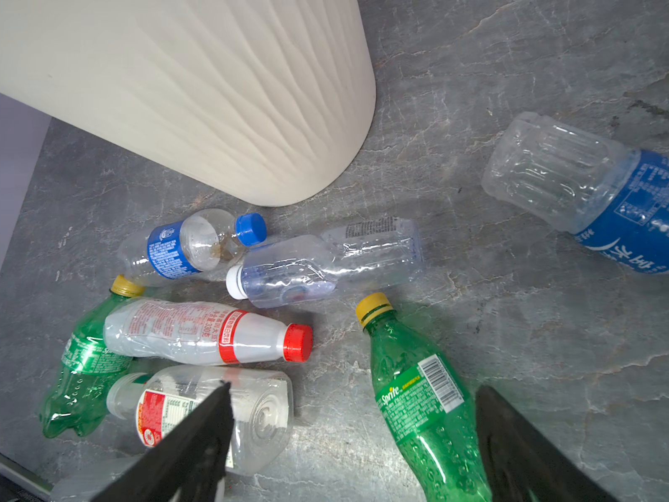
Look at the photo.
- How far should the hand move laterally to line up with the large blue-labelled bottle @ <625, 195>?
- 6.4 in right
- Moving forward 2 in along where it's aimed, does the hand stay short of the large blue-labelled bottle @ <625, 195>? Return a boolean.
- true
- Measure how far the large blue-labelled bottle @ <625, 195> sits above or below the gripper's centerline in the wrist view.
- 1.4 in up
